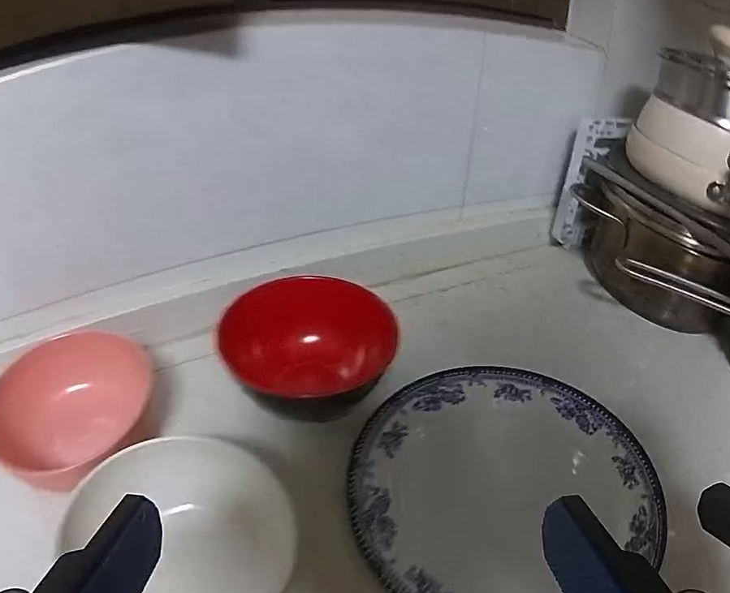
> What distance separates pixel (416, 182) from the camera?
~45.1 centimeters.
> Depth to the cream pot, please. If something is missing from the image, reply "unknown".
~38.2 centimeters.
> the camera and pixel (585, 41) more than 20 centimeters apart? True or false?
True.
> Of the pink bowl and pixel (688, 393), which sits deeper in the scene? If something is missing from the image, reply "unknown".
Pixel (688, 393).
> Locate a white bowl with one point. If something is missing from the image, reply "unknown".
(183, 545)
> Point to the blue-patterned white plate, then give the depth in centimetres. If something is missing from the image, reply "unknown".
(508, 509), 28.8 centimeters
